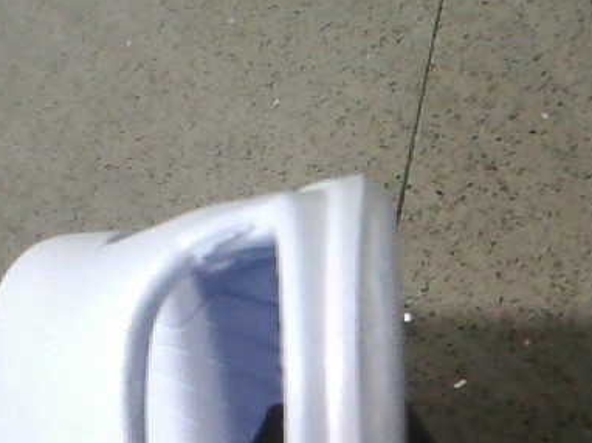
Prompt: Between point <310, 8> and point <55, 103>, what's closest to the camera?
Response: point <310, 8>

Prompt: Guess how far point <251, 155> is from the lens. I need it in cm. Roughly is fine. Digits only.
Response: 44

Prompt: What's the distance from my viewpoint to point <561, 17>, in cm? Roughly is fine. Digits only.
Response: 37

